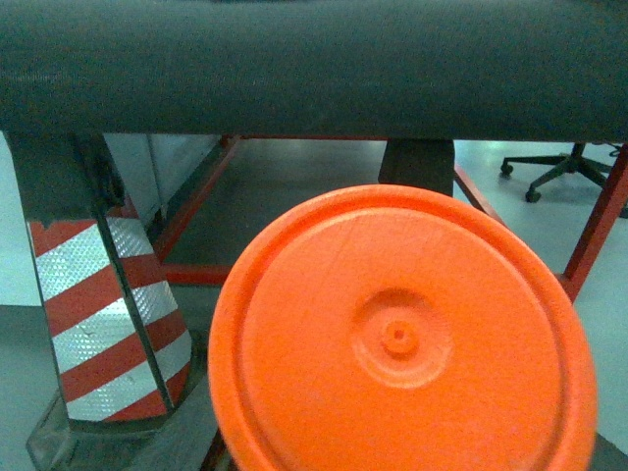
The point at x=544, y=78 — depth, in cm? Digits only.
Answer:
27.0
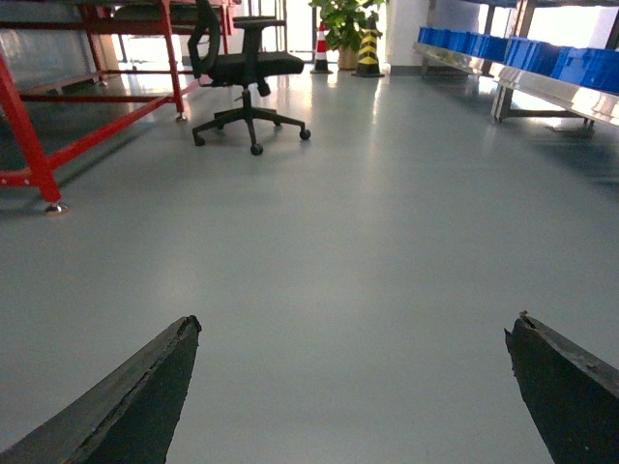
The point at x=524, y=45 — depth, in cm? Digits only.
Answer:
205.3
